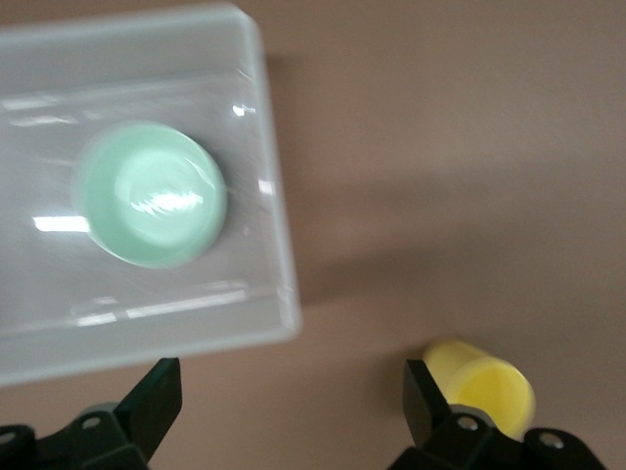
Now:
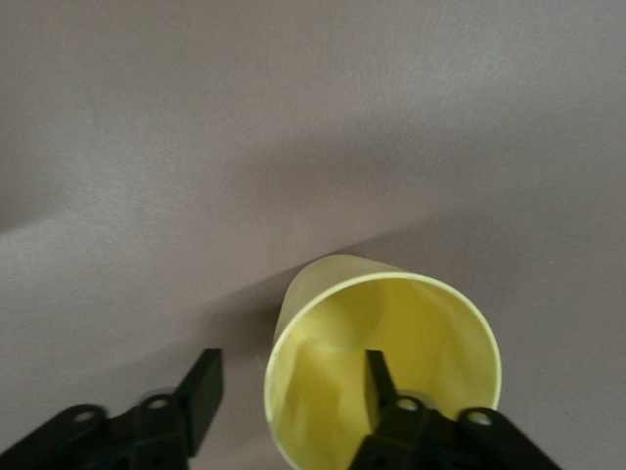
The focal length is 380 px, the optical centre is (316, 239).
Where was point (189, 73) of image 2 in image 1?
[406, 251]
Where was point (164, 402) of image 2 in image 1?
on the gripper
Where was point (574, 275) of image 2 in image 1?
[565, 370]
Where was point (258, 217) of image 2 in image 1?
[421, 318]
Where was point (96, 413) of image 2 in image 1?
on the gripper
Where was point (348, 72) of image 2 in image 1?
[474, 260]
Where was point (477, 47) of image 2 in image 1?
[534, 256]
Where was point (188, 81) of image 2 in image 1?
[405, 254]
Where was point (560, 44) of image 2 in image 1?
[573, 259]
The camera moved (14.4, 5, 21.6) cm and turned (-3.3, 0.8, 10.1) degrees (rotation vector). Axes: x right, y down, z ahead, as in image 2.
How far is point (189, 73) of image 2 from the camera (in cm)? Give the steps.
Same point in image 1: (406, 251)
Lens distortion: small
With the camera's turn undone = (406, 251) rotated by (3.3, -0.8, -10.1) degrees = (399, 214)
Disparity in x = 399 − 189 = 210 px
Pixels from centre = 399 − 316 = 83 px
Depth = (focal length × move right − pixels from centre × move ahead) ÷ disparity = (380 × 14.4 − 83 × 21.6) ÷ 210 = (5472 − 1792.8) ÷ 210 = 3679.2 ÷ 210 = 17.5 cm
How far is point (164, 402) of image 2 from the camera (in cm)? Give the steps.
Same point in image 1: it moves with the camera, so can't triangulate
Estimated depth ≈ 11.4 cm
